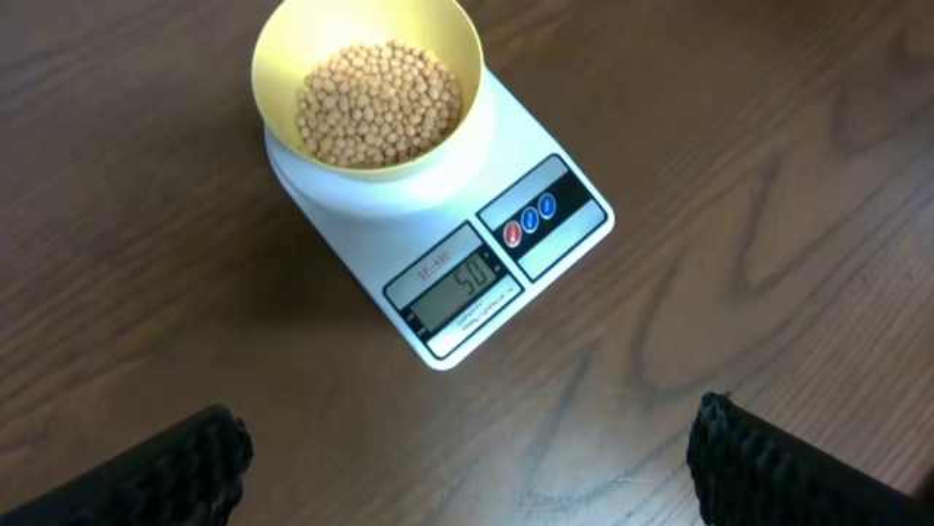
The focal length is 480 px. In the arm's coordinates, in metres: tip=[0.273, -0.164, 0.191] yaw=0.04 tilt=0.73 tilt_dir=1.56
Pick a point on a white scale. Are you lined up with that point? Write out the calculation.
White scale: at (456, 249)
Where the gripper would land if it went straight down: (452, 408)
Error right in the picture ≈ 0.000 m
Error up in the picture ≈ 0.093 m
Picture right, in the arm's axes = (cos(yaw), sin(yaw)) = (cos(0.04), sin(0.04)) = (0.999, 0.040)
Picture up, in the arm's axes = (-sin(yaw), cos(yaw)) = (-0.040, 0.999)
Move = error right · picture right + error up · picture up = 0.000 · (0.999, 0.040) + 0.093 · (-0.040, 0.999) = (-0.004, 0.093) m
Target = tip + move = (0.273, -0.164) + (-0.004, 0.093) = (0.269, -0.071) m
Length of the move = √((-0.004)² + 0.093²) = 0.093 m
Lined up (within 0.02 m)? 0.093 ≥ 0.02, so no
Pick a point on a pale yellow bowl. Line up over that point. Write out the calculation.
Pale yellow bowl: at (313, 27)
Where the gripper would land if it went straight down: (452, 408)
Error right in the picture ≈ -0.085 m
Error up in the picture ≈ 0.208 m
Picture right, in the arm's axes = (cos(yaw), sin(yaw)) = (cos(0.04), sin(0.04)) = (0.999, 0.040)
Picture up, in the arm's axes = (-sin(yaw), cos(yaw)) = (-0.040, 0.999)
Move = error right · picture right + error up · picture up = -0.085 · (0.999, 0.040) + 0.208 · (-0.040, 0.999) = (-0.093, 0.204) m
Target = tip + move = (0.273, -0.164) + (-0.093, 0.204) = (0.180, 0.040) m
Length of the move = √((-0.093)² + 0.204²) = 0.224 m
Lined up before the move (within 0.02 m)? 0.224 ≥ 0.02, so no
